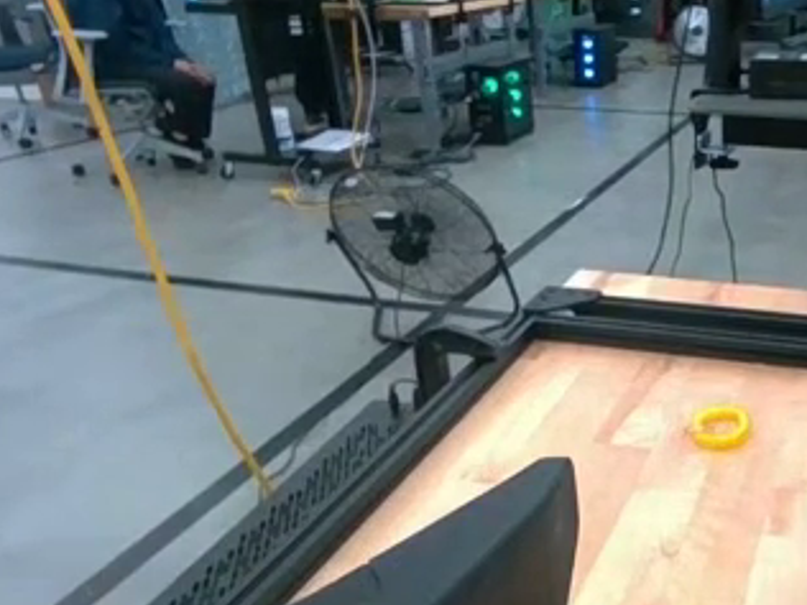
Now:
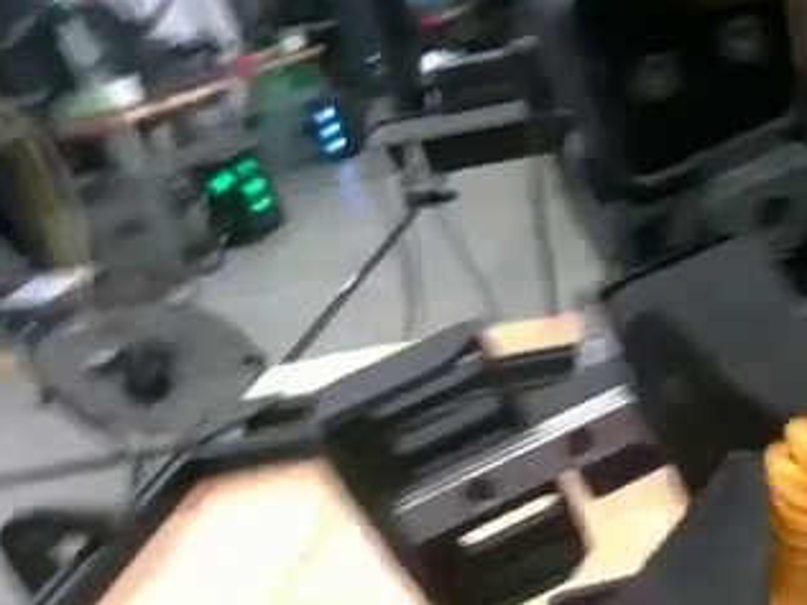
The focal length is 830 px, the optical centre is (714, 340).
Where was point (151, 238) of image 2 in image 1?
[422, 121]
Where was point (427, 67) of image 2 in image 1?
[747, 53]
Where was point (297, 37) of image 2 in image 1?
out of view
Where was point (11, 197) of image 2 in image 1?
[339, 61]
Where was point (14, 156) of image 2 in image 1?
[348, 27]
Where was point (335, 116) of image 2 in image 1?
[593, 47]
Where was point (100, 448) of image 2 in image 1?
[350, 288]
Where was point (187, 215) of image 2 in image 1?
[455, 107]
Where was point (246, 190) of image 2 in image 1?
[508, 96]
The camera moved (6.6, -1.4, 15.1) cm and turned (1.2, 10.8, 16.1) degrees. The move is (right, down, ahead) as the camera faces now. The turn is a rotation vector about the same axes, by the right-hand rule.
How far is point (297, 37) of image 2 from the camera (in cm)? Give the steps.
In image 1: out of view, so can't triangulate
Depth by eye: about 491.0 cm
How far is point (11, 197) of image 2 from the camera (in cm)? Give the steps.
In image 1: (339, 61)
Lens distortion: too large to triangulate
Depth by eye: about 355.4 cm
